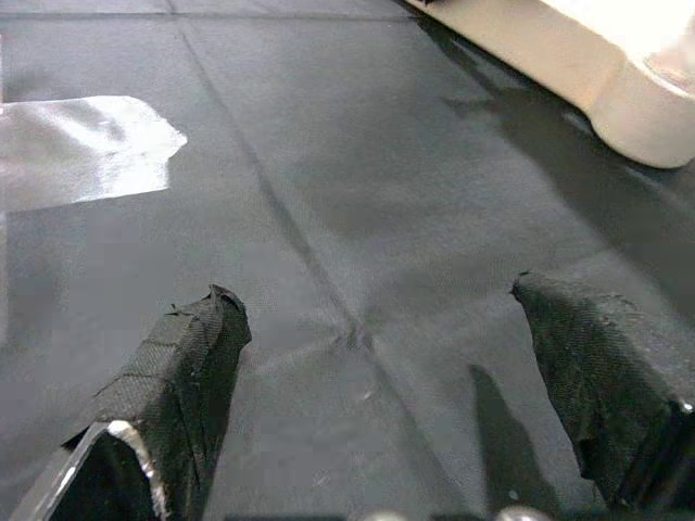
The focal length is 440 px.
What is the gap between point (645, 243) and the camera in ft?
0.743

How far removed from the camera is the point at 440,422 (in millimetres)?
134

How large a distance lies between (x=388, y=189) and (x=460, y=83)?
13.7cm

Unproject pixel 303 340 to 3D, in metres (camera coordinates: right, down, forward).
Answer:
(-0.017, 0.026, 0.145)

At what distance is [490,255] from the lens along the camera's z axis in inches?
7.64

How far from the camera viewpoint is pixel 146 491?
65 millimetres

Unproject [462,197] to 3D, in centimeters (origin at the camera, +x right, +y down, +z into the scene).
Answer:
(5.3, -3.2, 21.6)

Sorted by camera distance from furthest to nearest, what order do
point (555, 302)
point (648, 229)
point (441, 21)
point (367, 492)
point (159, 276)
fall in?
point (441, 21) → point (648, 229) → point (159, 276) → point (367, 492) → point (555, 302)

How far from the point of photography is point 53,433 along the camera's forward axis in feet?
0.376

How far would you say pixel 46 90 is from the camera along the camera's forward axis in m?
0.209

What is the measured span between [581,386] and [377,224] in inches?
4.80

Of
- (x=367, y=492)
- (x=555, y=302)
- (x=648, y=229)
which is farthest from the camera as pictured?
(x=648, y=229)

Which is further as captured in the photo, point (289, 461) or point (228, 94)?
point (228, 94)

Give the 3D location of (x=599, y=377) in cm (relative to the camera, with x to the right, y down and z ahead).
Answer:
(4.1, 1.9, 7.3)

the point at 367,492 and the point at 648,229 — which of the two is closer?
the point at 367,492

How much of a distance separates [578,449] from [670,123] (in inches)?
9.57

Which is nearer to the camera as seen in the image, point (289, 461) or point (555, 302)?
point (555, 302)

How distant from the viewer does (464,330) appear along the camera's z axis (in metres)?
0.160

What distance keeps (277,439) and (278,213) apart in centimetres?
9.5

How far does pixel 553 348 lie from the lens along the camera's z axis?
3.52 inches

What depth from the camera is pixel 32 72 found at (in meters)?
0.216

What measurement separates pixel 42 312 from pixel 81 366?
0.025m

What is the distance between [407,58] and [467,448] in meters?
0.263
